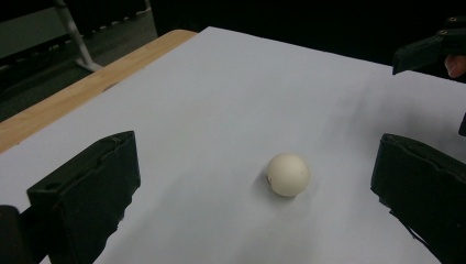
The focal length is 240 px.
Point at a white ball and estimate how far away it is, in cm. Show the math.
Pixel: (288, 175)
Edge pixels: (266, 174), (309, 174)
Size in the image = 309 - 266 = 43 px
True size: about 3.7 cm
Distance = focal length * true size / size in the image = 240 * 3.7 / 43 = 20.7 cm
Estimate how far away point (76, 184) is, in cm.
6.0
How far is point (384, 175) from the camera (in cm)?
7.2
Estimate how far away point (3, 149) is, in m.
0.305
